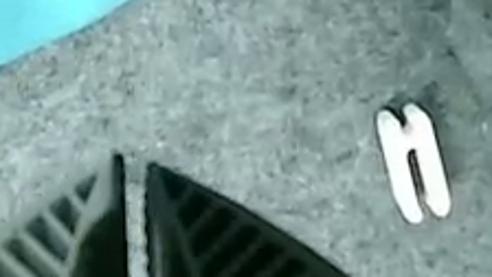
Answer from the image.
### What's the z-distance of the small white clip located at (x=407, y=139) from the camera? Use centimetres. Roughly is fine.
~18 centimetres

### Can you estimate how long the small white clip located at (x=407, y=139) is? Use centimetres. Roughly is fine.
~2 centimetres

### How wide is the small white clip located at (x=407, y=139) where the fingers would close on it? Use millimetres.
~10 millimetres

